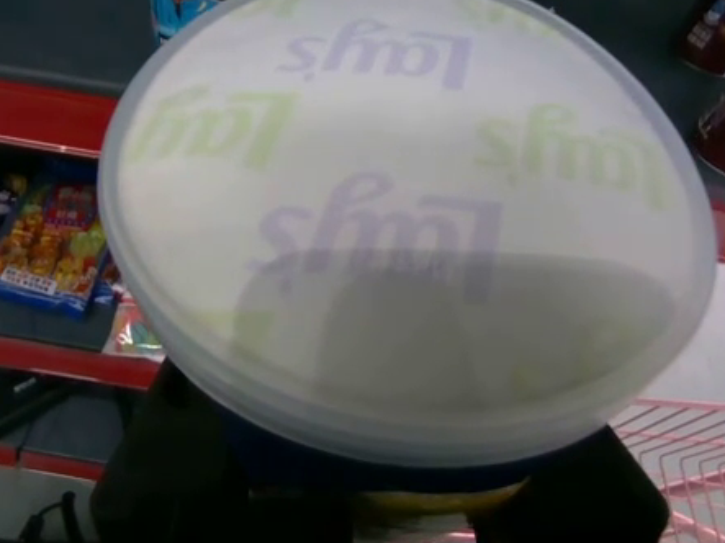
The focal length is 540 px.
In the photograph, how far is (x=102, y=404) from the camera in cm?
98.3

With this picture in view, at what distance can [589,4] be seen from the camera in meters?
0.521

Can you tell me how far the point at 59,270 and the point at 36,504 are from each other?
533 mm

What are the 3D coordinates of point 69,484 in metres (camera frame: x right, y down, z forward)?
(-0.538, 0.394, 0.946)

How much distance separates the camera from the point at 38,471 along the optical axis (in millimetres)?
944

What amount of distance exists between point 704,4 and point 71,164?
30.09 inches

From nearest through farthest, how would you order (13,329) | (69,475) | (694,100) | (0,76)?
(0,76)
(694,100)
(13,329)
(69,475)

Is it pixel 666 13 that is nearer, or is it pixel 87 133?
pixel 87 133

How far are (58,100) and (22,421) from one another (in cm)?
82.7

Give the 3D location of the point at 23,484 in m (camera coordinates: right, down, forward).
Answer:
(-0.619, 0.392, 0.933)

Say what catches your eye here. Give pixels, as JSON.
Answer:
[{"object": "clear-lidded can", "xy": [413, 216]}]

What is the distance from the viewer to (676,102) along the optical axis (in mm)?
442

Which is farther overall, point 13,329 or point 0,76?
point 13,329

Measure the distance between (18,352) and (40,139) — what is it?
42.0cm

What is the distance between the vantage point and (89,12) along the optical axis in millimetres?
392

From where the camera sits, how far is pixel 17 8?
0.382 metres

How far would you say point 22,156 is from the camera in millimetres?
769

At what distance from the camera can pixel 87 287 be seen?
2.190 ft
